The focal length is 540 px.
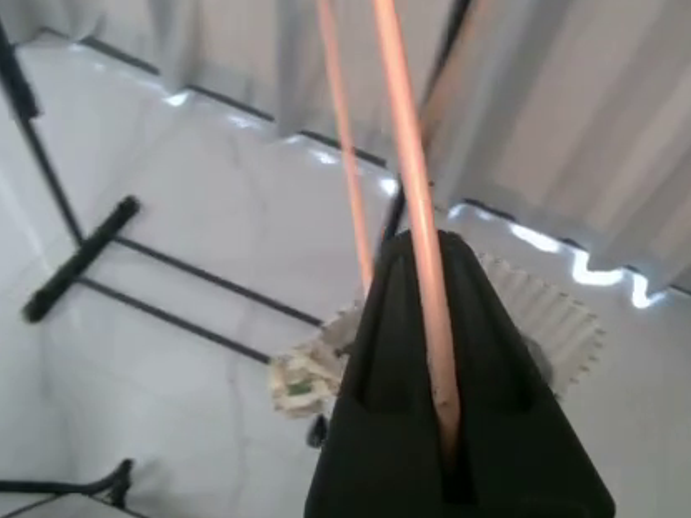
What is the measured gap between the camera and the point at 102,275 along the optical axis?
1372mm

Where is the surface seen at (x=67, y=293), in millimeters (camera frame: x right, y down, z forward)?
(-666, 84, 1328)

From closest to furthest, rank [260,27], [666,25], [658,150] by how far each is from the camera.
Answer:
[666,25] < [658,150] < [260,27]

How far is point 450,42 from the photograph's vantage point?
60.7cm

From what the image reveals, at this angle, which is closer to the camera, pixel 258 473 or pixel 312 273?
pixel 258 473

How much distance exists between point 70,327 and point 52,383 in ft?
0.453

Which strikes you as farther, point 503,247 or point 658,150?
point 503,247

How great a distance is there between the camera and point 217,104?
176.5 centimetres

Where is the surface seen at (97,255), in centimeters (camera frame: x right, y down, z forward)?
(-62.5, -0.8, 139.7)

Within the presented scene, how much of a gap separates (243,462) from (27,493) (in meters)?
0.413

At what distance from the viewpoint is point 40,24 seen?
6.005 ft

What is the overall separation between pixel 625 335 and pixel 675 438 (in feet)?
0.967

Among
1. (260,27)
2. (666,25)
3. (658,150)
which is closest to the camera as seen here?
(666,25)

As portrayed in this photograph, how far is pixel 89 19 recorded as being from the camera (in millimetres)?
1767

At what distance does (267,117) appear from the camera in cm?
174.4

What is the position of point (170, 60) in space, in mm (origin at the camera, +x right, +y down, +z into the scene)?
(-537, -611, 1691)

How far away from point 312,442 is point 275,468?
94 millimetres

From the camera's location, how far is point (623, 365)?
142.8 centimetres

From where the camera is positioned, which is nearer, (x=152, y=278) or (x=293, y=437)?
(x=293, y=437)

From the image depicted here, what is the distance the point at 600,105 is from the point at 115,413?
1.303m

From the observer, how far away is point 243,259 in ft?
4.784

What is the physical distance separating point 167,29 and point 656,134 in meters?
1.382

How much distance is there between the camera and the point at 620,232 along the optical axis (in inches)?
57.32
